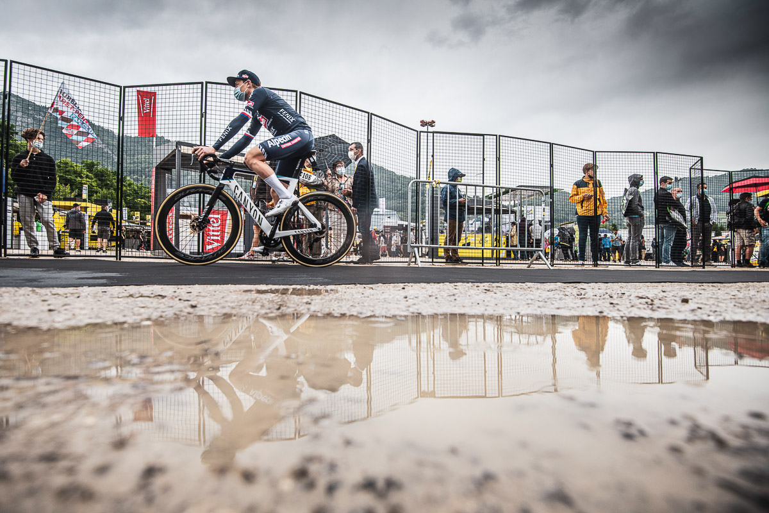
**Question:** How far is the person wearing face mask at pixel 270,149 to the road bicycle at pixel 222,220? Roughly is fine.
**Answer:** 0.8m

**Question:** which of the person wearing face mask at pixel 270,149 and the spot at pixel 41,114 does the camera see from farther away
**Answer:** the spot at pixel 41,114

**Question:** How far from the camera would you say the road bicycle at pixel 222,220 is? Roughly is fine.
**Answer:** 4.1m

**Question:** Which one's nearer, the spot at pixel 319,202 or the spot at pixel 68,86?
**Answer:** the spot at pixel 319,202

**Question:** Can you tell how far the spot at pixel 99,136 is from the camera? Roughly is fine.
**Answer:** 6.1m

